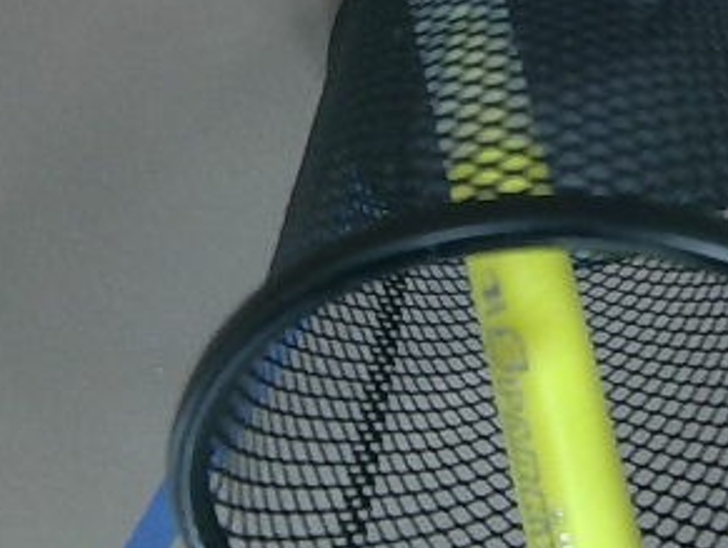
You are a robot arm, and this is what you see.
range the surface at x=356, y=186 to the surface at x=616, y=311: 3.7 in
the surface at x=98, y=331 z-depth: 10.3 in
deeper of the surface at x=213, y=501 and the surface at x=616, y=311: the surface at x=616, y=311
